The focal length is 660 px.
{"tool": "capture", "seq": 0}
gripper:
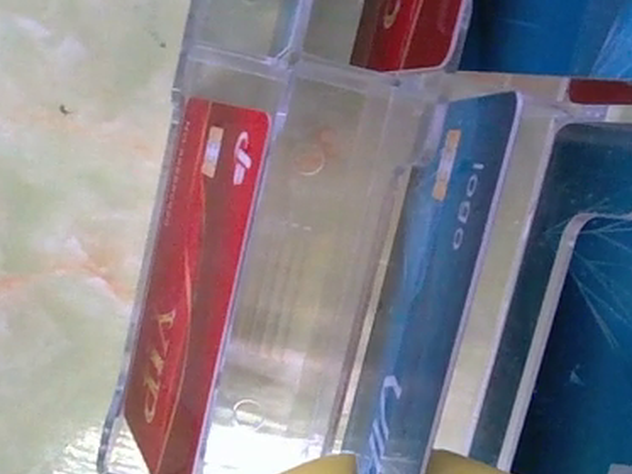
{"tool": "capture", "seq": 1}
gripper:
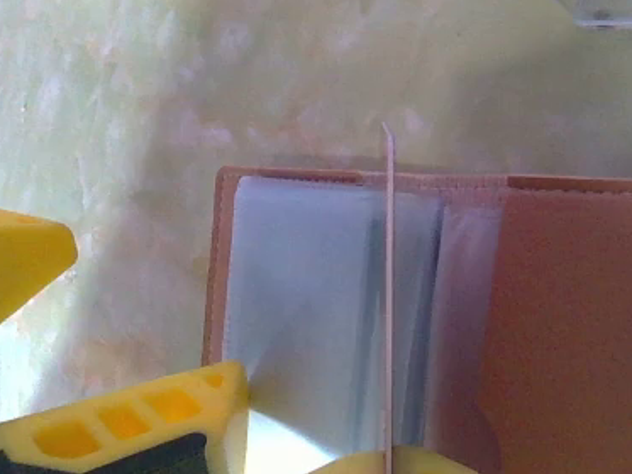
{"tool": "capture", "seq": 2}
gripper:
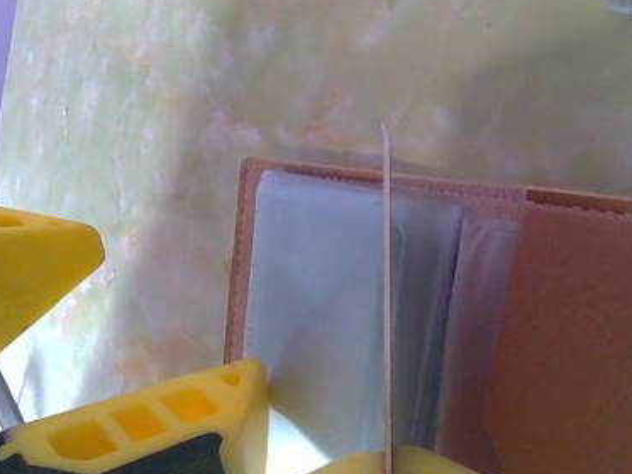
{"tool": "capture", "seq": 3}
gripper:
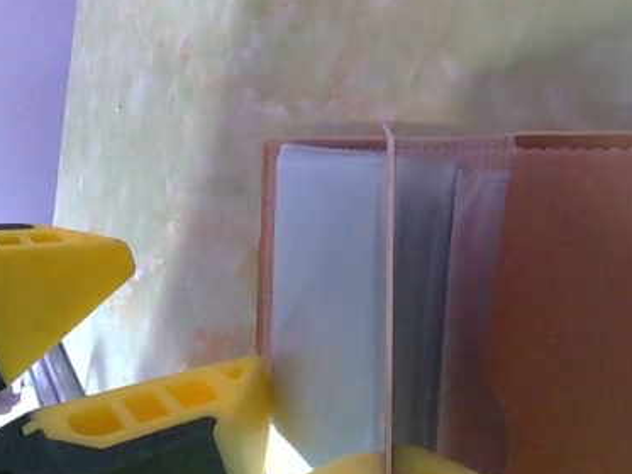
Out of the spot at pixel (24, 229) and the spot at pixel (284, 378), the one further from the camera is the spot at pixel (24, 229).
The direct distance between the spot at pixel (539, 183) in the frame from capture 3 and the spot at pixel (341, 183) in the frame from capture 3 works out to 5.5 centimeters.
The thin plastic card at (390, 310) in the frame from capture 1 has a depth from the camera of 12.9 centimeters.
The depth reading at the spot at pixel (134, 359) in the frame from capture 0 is 17.8 centimeters.
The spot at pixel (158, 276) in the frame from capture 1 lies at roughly 23.6 centimeters from the camera.
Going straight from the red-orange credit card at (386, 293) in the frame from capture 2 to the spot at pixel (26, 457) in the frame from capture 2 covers 7.0 centimeters.
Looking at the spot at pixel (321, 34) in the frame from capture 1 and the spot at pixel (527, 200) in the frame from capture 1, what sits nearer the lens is the spot at pixel (527, 200) in the frame from capture 1.
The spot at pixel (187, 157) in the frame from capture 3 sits 28.1 centimeters from the camera.
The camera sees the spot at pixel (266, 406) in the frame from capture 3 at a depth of 17.9 centimeters.
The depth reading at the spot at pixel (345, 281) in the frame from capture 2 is 14.8 centimeters.
